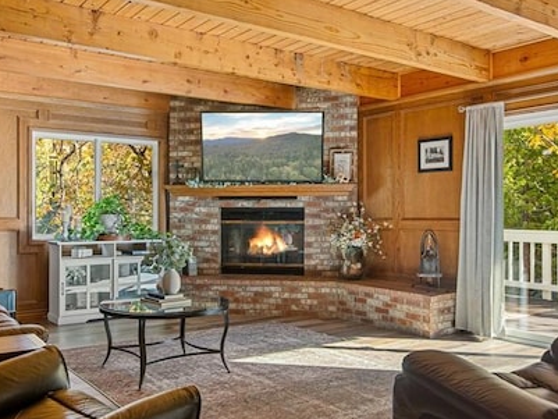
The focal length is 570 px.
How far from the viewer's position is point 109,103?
6585 millimetres

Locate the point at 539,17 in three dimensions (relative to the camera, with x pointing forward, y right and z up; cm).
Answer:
(354, 162, 120)

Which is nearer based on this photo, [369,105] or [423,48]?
[423,48]

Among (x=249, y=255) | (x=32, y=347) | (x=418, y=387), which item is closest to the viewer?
(x=418, y=387)

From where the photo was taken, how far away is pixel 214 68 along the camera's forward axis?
4796 mm

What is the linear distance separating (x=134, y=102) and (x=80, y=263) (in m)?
2.03

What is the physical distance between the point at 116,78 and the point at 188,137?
5.29 ft

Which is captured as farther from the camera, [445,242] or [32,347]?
[445,242]

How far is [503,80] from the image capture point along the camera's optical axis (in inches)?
201

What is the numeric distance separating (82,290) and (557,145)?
4879 millimetres

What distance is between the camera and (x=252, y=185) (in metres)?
6.55

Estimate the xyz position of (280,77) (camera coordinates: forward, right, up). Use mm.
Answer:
(5173, 13, 1201)

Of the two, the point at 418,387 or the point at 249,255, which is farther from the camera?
the point at 249,255

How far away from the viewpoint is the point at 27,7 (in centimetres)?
386

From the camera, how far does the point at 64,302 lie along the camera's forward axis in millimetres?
5918

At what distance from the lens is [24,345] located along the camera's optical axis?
2.62 metres

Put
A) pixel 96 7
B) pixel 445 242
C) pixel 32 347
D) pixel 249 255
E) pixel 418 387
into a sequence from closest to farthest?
pixel 418 387 < pixel 32 347 < pixel 96 7 < pixel 445 242 < pixel 249 255

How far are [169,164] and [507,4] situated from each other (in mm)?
4554

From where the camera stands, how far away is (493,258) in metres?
5.14

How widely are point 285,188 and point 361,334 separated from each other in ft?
6.33

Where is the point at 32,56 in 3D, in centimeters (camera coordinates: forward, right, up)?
(486, -209, 130)

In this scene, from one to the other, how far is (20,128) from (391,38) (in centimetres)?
405

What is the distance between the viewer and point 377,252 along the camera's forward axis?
21.0 ft
